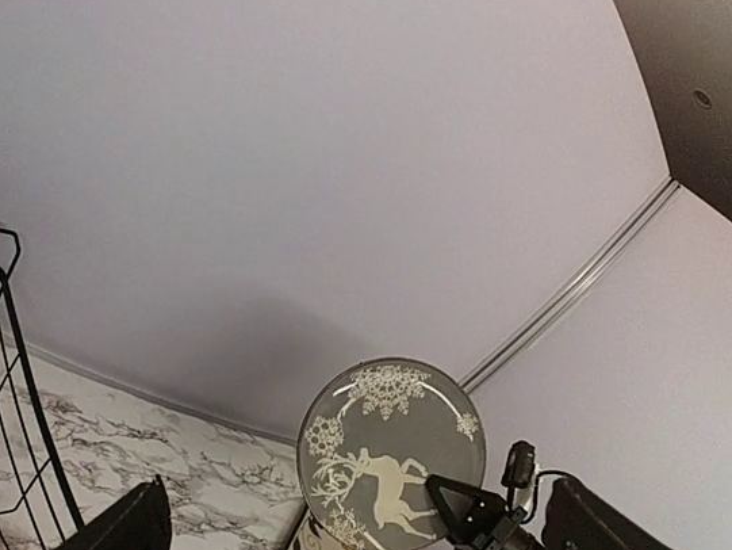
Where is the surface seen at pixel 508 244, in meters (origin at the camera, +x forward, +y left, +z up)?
(0.759, -0.244, 0.052)

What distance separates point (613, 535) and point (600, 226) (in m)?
0.89

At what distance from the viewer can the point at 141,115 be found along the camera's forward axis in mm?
433

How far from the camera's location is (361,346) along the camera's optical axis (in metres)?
0.78

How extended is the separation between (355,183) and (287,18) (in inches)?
9.02

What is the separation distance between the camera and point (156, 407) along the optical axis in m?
0.65

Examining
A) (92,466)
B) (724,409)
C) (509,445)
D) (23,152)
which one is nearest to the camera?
(23,152)

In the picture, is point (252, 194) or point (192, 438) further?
point (192, 438)

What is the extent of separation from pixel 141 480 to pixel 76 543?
1.874 ft

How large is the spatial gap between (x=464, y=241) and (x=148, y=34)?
1.767 feet

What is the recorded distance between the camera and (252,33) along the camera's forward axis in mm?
424

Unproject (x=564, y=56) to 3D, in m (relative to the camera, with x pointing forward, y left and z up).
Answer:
(0.567, -0.290, 0.315)

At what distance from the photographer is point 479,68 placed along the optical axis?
540mm

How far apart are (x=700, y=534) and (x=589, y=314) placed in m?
0.49

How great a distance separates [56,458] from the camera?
30.6 cm

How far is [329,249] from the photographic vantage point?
24.95 inches

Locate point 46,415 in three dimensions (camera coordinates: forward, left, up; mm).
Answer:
(471, 411, -182)

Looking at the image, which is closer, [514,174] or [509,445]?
[514,174]

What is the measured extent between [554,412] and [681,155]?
2.35m

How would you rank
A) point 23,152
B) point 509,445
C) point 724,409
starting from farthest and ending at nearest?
point 509,445, point 724,409, point 23,152

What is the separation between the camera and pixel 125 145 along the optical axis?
444 millimetres

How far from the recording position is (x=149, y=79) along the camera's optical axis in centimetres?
41.3

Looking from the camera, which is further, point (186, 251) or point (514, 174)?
point (514, 174)
